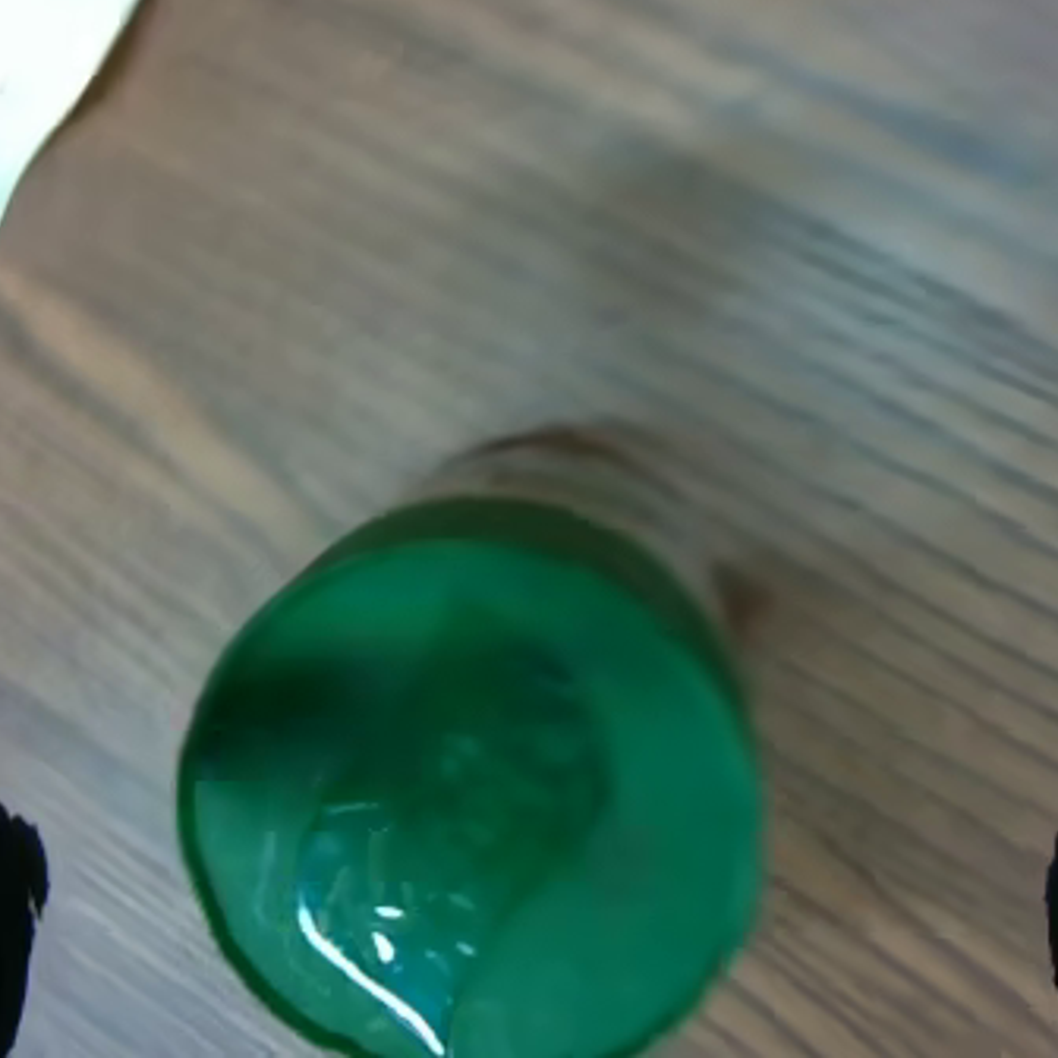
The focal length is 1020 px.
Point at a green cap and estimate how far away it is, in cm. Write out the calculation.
Position in the image: (470, 791)
Edge pixels: (181, 777), (754, 777)
Apparent size = 754 - 181 = 573 px
Actual size ≈ 6.1 cm
Depth = focal length · actual size / apparent size = 1020 · 6.1 / 573 = 10.9 cm
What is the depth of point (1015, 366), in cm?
18.0
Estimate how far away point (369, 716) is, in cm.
10.7
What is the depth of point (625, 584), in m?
0.106
